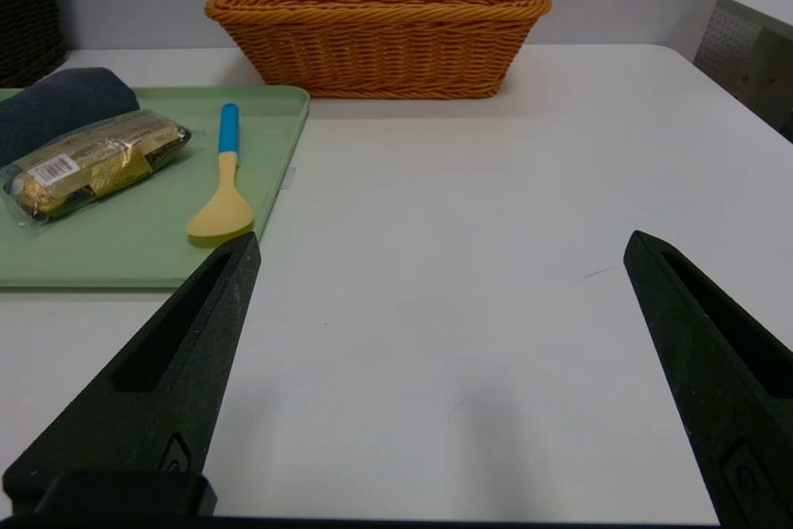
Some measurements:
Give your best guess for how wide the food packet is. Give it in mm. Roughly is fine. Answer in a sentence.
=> The food packet measures 49 mm across.
